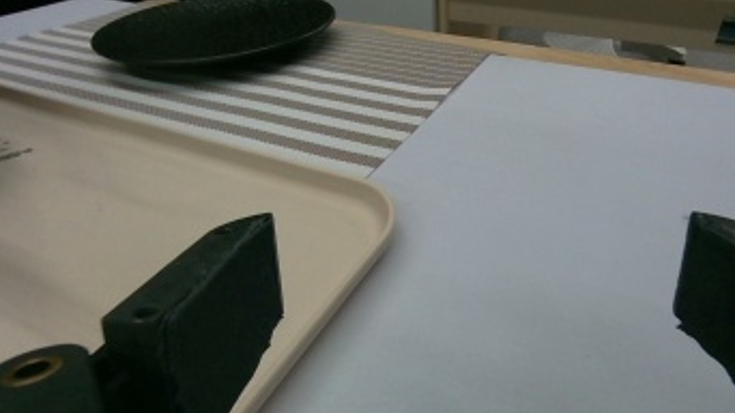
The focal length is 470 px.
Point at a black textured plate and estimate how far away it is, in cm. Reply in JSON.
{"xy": [222, 26], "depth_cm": 45.4}
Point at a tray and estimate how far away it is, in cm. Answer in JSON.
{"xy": [108, 188], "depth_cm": 25.0}
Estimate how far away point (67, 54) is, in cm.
42.3
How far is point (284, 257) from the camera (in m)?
0.207
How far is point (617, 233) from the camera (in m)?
0.221
